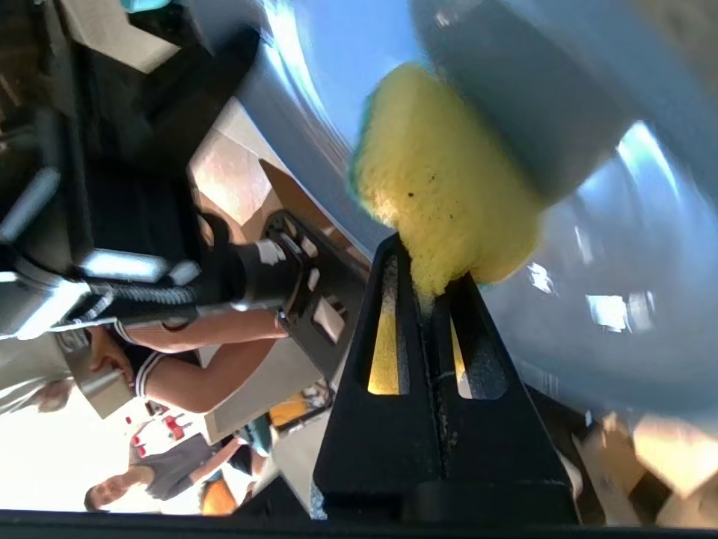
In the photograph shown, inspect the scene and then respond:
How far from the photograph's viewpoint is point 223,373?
144.9cm

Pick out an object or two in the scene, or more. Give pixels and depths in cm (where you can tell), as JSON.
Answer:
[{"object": "sponge", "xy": [441, 183], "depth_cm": 11.0}, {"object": "plate", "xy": [639, 299]}]

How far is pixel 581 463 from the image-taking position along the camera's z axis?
1.467 ft

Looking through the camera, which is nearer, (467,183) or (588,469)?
(467,183)

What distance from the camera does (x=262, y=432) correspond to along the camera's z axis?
2.178m

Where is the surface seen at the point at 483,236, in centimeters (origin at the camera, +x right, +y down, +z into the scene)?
(2.9, -0.8, 11.2)

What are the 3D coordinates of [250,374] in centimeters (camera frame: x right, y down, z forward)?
(-34.0, 32.7, 151.0)

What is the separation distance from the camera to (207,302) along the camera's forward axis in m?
0.565

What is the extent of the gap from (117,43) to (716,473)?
4.755 ft

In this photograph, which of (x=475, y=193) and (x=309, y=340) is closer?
(x=475, y=193)

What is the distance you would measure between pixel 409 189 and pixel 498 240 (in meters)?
0.025

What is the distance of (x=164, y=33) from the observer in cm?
70.7

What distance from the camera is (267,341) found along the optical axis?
1.557 metres

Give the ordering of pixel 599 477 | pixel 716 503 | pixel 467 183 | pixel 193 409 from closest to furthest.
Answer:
pixel 467 183 → pixel 599 477 → pixel 716 503 → pixel 193 409

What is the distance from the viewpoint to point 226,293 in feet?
1.917

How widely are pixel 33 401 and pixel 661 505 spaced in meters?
1.689

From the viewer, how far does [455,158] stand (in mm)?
111
